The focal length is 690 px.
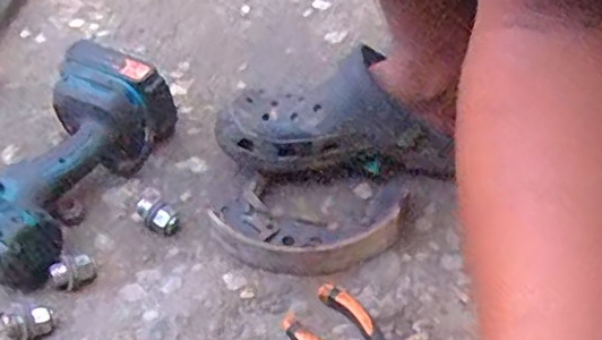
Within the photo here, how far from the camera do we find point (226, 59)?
78.2 cm

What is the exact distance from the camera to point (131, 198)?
2.125 feet

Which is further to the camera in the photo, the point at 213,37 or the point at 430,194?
the point at 213,37

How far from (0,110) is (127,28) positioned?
0.577 feet

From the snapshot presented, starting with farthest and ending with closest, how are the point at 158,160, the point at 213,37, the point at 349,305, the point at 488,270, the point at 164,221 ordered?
the point at 213,37 > the point at 158,160 > the point at 164,221 > the point at 349,305 > the point at 488,270

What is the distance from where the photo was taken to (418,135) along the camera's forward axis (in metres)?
0.605

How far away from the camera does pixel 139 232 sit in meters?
0.615

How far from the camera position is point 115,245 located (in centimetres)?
60.5

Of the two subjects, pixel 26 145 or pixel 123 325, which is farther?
pixel 26 145

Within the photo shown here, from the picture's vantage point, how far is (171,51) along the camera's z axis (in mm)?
797

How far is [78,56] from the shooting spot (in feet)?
2.284

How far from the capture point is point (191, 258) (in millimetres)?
591

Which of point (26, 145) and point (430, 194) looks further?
point (26, 145)

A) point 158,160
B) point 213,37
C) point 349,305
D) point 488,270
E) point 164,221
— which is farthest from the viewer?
point 213,37

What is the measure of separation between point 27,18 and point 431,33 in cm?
52.4

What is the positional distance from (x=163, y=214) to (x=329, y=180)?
0.150 metres

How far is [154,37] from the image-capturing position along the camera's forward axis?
0.819 m

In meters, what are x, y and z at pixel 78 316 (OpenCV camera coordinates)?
(-0.180, 0.119, 0.554)

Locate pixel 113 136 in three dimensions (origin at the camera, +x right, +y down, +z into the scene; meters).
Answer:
(-0.172, -0.030, 0.640)

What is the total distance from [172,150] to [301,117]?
0.148m

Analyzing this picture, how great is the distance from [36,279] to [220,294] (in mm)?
153

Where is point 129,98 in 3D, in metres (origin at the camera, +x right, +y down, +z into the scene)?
(-0.158, -0.065, 0.647)

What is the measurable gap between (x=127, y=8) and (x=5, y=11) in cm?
14.6
